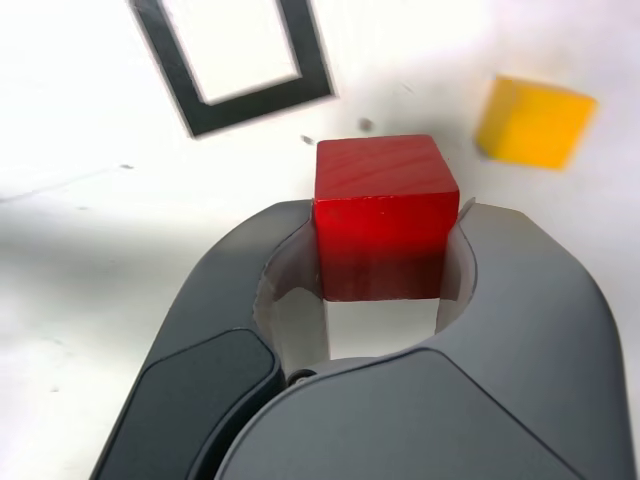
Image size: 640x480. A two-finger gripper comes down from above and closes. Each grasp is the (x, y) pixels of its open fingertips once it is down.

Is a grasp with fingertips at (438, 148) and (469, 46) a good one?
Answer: No

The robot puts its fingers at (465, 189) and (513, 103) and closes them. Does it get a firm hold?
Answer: No

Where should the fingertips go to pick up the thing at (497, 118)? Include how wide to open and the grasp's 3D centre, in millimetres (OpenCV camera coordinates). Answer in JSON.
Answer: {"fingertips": [[494, 160], [539, 63]], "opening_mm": 58, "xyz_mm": [118, -74, 230]}

